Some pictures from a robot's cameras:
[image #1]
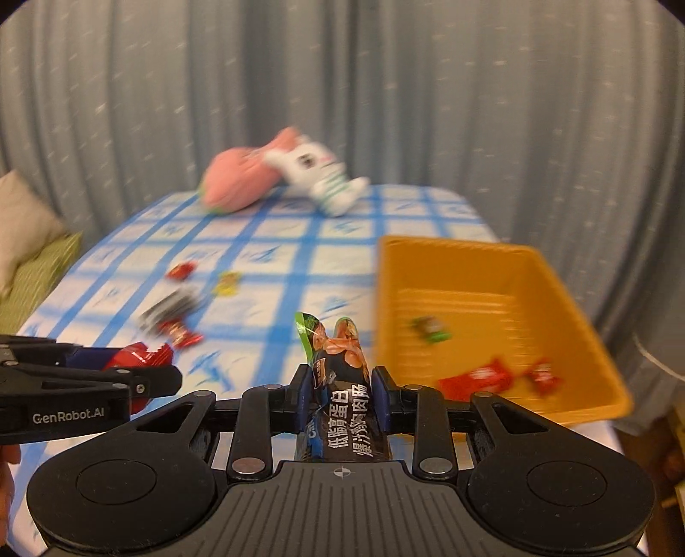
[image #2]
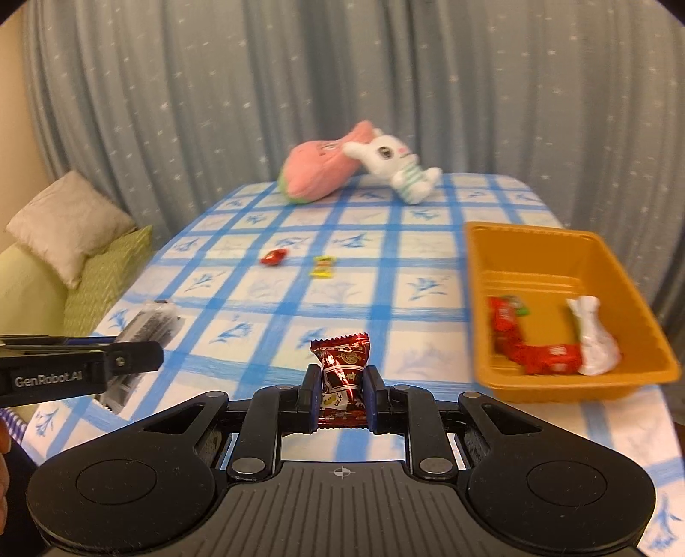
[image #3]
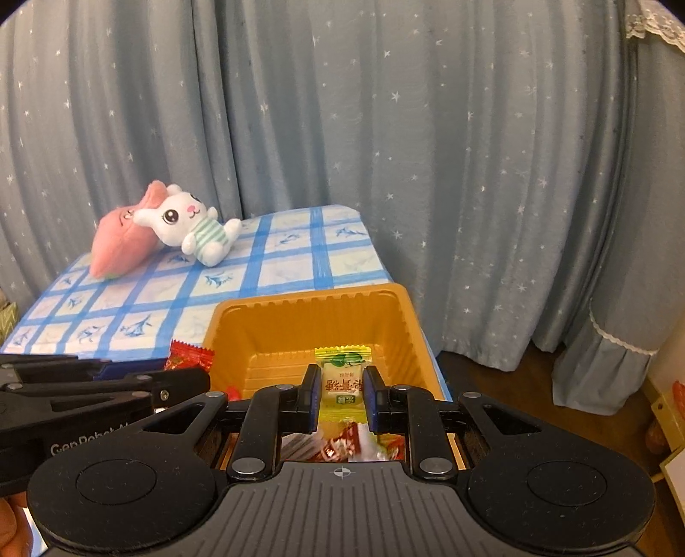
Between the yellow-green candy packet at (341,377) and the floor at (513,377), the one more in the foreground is the yellow-green candy packet.
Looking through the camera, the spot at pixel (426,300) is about 1023mm away.
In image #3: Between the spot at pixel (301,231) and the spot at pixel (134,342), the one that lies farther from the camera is the spot at pixel (301,231).
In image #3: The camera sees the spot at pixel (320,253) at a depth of 553mm.
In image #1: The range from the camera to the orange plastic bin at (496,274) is 384mm.
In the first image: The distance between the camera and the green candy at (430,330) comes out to 326mm.
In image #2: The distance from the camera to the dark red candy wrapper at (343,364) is 139mm.
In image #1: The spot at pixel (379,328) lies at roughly 258mm from the camera.
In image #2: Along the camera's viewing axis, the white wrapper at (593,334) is 264mm out.
